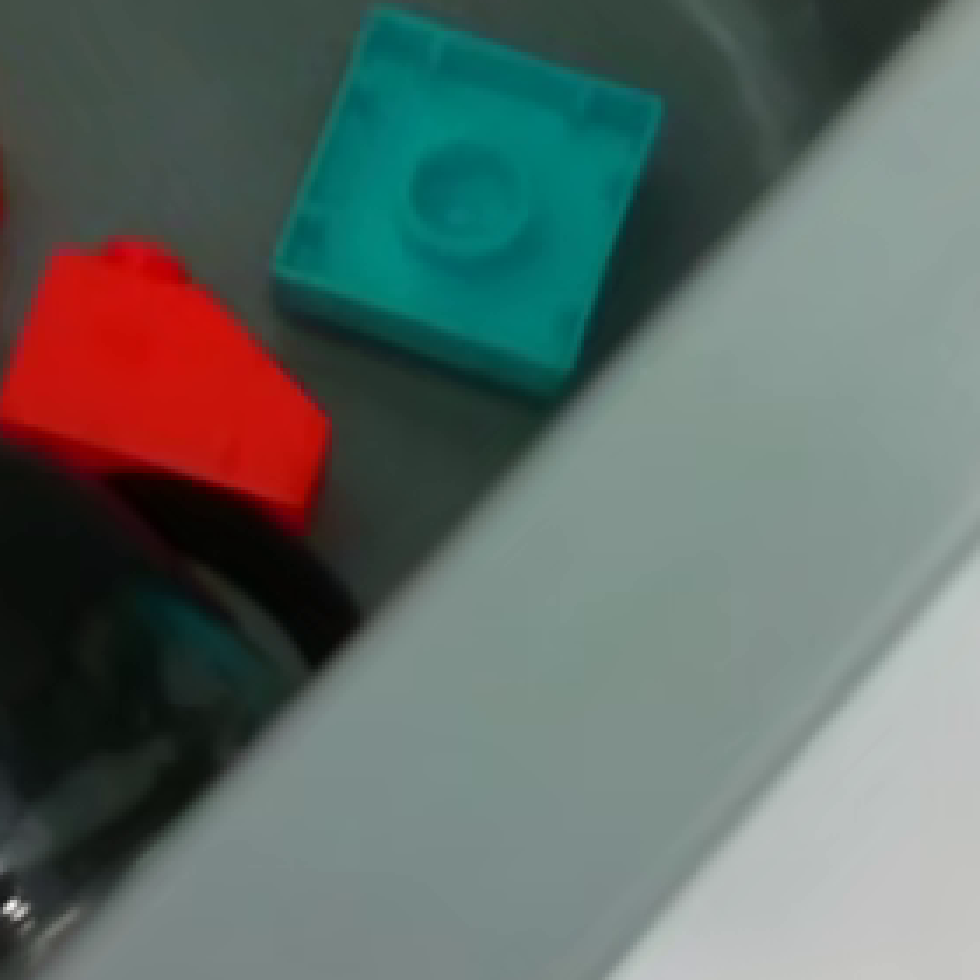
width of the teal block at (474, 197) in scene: 32 millimetres.
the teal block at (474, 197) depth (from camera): 221 millimetres.
